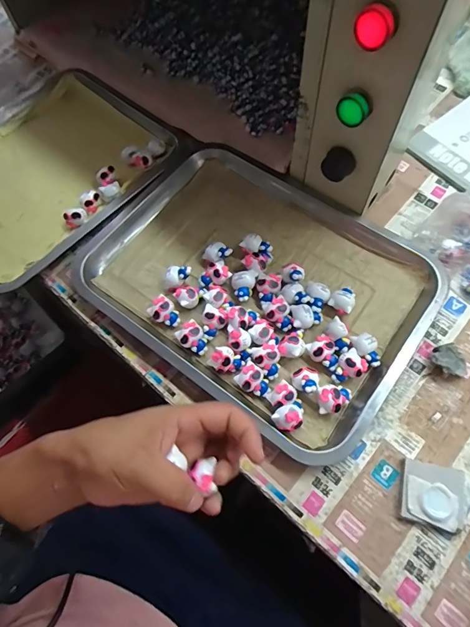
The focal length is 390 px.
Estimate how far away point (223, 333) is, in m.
0.41
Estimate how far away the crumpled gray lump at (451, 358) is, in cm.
38.3
